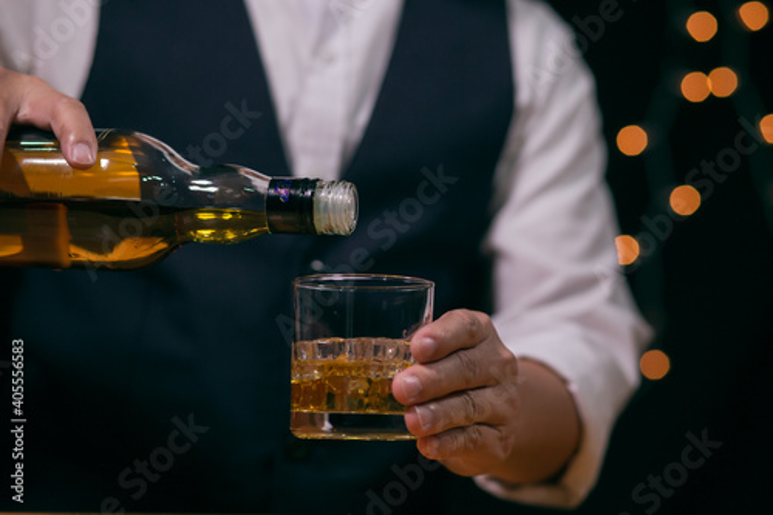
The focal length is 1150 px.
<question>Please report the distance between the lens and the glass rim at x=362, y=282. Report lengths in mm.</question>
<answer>Looks like 687 mm.</answer>
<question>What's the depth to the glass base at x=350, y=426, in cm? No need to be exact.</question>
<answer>67 cm.</answer>
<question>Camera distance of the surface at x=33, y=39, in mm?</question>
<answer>Roughly 1002 mm.</answer>
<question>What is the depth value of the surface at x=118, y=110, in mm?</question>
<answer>970 mm, roughly.</answer>
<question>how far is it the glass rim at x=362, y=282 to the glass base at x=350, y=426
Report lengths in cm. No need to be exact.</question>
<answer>About 9 cm apart.</answer>
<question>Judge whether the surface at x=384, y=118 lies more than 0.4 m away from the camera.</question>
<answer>Yes</answer>
